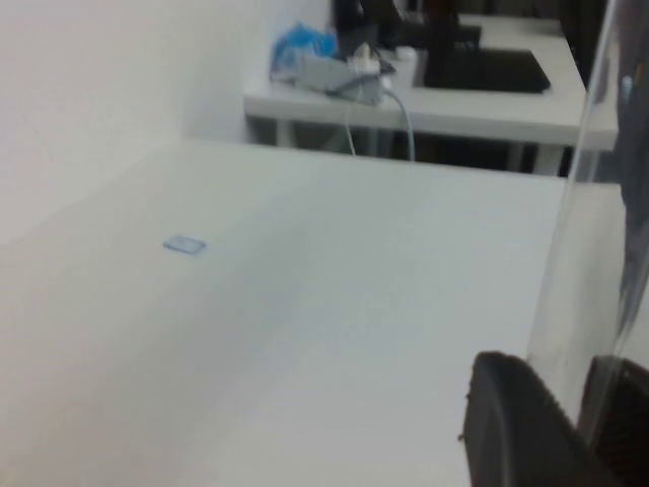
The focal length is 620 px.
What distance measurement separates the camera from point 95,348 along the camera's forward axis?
428 mm

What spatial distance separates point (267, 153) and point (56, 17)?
274 mm

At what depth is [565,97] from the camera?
971 millimetres

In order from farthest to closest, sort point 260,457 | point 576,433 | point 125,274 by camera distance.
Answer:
point 125,274, point 260,457, point 576,433

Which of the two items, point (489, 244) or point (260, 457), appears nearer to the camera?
point (260, 457)

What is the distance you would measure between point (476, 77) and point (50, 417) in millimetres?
894

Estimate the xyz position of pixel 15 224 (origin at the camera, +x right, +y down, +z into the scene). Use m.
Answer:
(-0.289, -0.021, 0.580)

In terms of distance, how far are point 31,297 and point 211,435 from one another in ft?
0.71

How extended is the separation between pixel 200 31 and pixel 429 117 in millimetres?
347

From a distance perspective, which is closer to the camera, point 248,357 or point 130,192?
point 248,357

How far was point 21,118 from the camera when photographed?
569mm

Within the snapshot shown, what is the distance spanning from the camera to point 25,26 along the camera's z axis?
555 mm

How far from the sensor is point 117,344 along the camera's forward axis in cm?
43.1

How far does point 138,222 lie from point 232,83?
41.4 cm

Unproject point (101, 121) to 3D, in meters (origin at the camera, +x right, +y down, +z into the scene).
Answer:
(-0.243, -0.137, 0.674)

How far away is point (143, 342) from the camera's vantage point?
1.423ft

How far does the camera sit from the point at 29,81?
570 mm

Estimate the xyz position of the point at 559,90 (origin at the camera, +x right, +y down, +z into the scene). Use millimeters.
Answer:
(378, -254, 1006)

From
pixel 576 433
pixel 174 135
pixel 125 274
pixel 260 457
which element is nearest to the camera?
pixel 576 433

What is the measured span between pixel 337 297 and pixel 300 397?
0.379ft

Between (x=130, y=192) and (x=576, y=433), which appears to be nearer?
(x=576, y=433)

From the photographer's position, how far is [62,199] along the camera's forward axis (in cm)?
63.4

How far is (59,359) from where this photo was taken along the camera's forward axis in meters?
0.42
